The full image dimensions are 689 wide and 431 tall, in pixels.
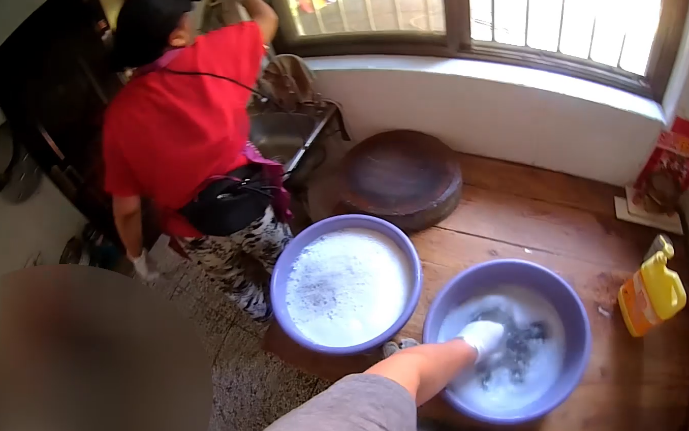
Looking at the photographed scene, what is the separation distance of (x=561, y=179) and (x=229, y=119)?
1.00 meters

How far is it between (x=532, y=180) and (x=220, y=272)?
1.07 metres

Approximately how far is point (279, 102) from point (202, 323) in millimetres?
1305

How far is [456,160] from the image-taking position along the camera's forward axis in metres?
0.92

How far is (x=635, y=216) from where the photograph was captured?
679 millimetres

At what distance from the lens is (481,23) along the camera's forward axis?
0.88 m

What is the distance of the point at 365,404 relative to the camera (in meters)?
0.24

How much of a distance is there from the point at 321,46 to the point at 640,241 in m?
1.26

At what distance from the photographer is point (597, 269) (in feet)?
2.11

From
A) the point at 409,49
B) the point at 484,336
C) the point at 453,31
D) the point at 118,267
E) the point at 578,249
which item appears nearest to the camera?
the point at 484,336

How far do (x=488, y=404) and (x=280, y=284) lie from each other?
0.54 m

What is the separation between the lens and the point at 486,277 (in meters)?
0.61

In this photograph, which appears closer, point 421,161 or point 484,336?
point 484,336

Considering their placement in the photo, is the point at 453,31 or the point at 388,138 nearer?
the point at 453,31

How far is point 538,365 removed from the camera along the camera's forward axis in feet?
1.72

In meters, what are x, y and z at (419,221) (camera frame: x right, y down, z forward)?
(0.206, 0.017, 0.842)

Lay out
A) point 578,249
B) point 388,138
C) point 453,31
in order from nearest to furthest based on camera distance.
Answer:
point 578,249 < point 453,31 < point 388,138

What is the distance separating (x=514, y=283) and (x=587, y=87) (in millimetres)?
693

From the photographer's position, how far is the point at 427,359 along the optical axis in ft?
1.25

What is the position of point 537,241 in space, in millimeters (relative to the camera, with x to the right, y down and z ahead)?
(535, 72, 755)

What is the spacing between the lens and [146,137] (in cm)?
59.2

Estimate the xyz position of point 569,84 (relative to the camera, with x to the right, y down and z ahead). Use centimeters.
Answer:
(67.9, -41.9, 72.1)

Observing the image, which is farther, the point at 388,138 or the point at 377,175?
the point at 388,138
